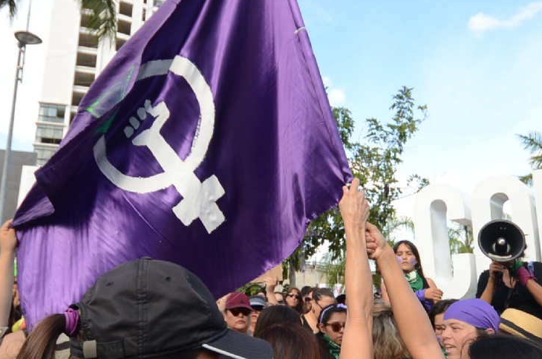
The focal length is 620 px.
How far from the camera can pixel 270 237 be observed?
10.5ft

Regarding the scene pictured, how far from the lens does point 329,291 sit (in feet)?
21.6

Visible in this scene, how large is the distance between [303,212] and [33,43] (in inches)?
688

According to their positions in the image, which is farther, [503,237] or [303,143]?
[503,237]

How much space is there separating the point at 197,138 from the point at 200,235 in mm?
542

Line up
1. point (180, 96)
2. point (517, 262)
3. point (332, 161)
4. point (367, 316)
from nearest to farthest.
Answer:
1. point (367, 316)
2. point (332, 161)
3. point (180, 96)
4. point (517, 262)

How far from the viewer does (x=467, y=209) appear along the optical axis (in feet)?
40.8

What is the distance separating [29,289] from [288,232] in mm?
1529

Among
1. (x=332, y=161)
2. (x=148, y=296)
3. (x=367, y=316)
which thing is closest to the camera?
(x=148, y=296)

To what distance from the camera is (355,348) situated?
2.25m

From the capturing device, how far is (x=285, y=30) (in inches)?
132

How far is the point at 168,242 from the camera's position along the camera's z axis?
3.34m

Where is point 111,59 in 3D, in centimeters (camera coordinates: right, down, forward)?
(-95, -71, 365)

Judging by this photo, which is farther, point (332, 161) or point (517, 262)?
point (517, 262)

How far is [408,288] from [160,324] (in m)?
1.51

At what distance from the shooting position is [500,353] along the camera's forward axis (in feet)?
6.48

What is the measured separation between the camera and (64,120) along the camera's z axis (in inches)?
2214

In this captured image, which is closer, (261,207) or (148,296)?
(148,296)

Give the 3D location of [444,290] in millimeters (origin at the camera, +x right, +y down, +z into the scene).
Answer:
(3230, 2067, 11797)

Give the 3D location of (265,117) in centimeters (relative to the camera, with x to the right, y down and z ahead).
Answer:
(-3, -34, 338)

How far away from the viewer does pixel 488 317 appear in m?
4.05

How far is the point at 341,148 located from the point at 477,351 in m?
1.26

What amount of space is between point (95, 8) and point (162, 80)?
33.7 feet
